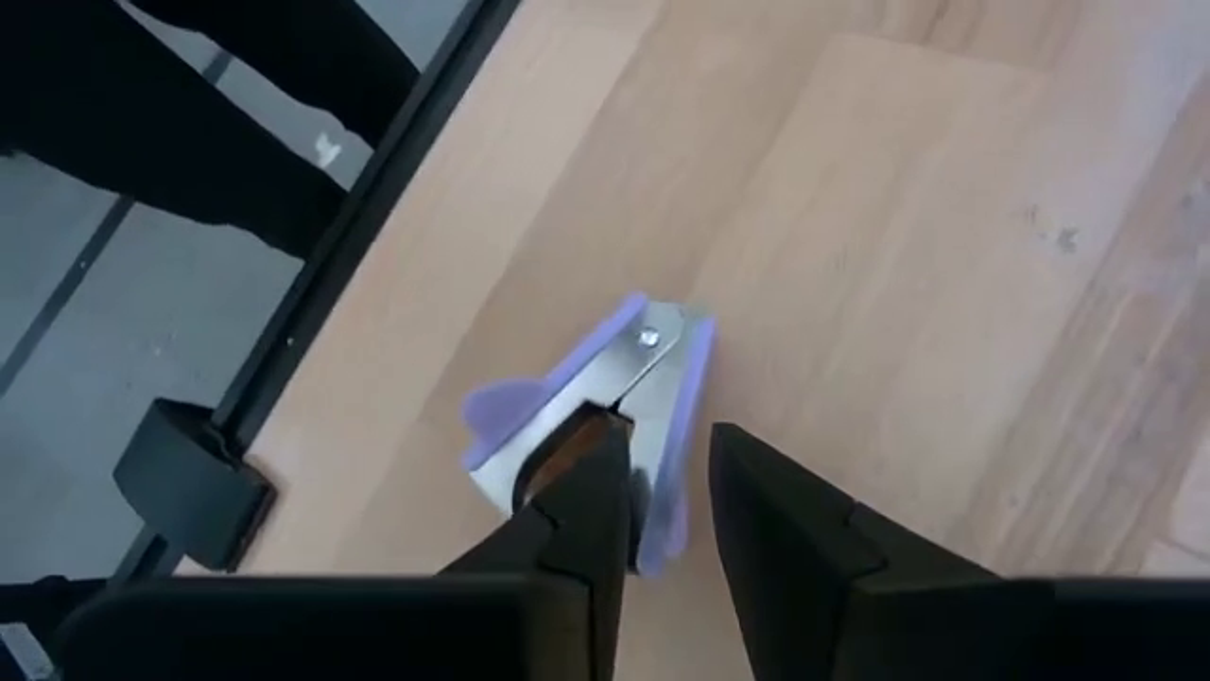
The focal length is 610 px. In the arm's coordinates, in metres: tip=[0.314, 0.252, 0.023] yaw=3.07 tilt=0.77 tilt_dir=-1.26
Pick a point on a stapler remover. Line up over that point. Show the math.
Stapler remover: at (679, 405)
Where the gripper would land: (677, 456)
Gap right in the picture: about 0.000 m
Gap up in the picture: about 0.010 m
Picture right, in the arm's axes = (cos(yaw), sin(yaw)) = (cos(3.07), sin(3.07)) = (-0.997, 0.072)
Picture up, in the arm's axes = (-sin(yaw), cos(yaw)) = (-0.072, -0.997)
Move = gap right * picture right + gap up * picture up = 0.000 * (-0.997, 0.072) + 0.010 * (-0.072, -0.997) = (-0.001, -0.010) m
Target = tip + move = (0.314, 0.252) + (-0.001, -0.010) = (0.313, 0.242) m
Distance to move = sqrt((-0.001)^2 + (-0.010)^2) = 0.010 m
Already lined up (within 0.02 m)? 0.010 < 0.02, so yes
